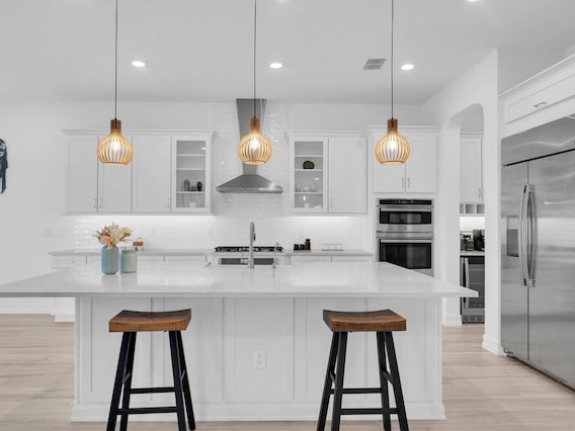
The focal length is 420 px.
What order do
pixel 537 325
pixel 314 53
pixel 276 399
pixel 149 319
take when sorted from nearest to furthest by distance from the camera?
pixel 149 319 → pixel 276 399 → pixel 537 325 → pixel 314 53

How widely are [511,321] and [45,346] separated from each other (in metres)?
4.47

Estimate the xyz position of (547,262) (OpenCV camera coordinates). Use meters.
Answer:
(2.05, 0.37, 3.38)

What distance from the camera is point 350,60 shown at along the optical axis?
431 cm

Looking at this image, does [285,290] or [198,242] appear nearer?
[285,290]

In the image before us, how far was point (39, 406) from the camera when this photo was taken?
281cm

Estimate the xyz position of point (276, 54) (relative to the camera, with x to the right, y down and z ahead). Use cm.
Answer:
(-11, -159, 413)

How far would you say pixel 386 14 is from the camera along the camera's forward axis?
339 cm

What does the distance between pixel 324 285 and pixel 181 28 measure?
8.49ft

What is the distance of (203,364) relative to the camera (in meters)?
2.66

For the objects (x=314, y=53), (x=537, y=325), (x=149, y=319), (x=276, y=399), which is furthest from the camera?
(x=314, y=53)

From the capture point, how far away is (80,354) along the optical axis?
2.60m

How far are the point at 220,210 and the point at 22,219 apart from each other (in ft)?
8.93

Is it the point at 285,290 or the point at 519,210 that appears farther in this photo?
the point at 519,210

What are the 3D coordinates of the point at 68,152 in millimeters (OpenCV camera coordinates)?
(-2827, -815, 5296)

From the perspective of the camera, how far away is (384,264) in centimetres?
365

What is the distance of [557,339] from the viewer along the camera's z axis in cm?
325

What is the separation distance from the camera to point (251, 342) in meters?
2.69

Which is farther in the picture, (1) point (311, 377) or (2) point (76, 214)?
(2) point (76, 214)

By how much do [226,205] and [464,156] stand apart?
3340 mm

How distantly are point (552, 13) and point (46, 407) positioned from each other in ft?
15.8

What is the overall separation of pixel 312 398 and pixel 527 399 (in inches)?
63.9

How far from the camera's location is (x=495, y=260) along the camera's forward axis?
4.10m
